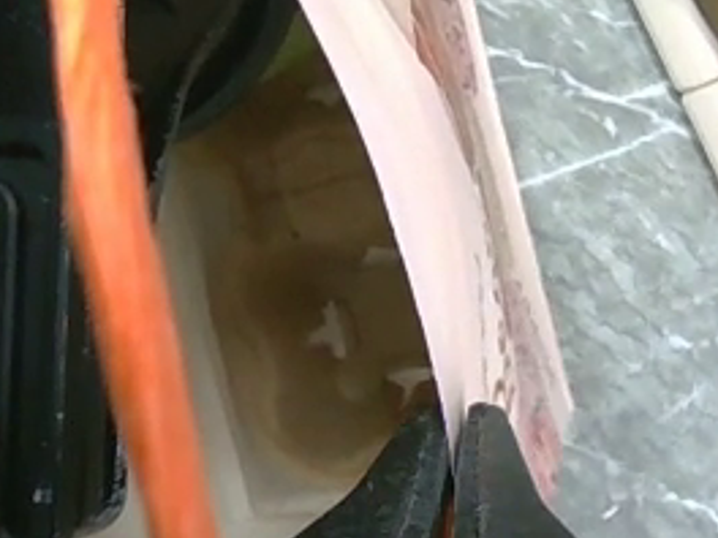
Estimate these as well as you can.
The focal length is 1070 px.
What is the distance between the camera and the point at <558, 531>? A rough figure will do.
94 millimetres
Measured from the camera, is the point at <23, 316> farther than the point at <643, 72>? (yes/no)
no
The point at <232, 465> is how far from the point at <23, 316>? A rough figure will do.
303 millimetres
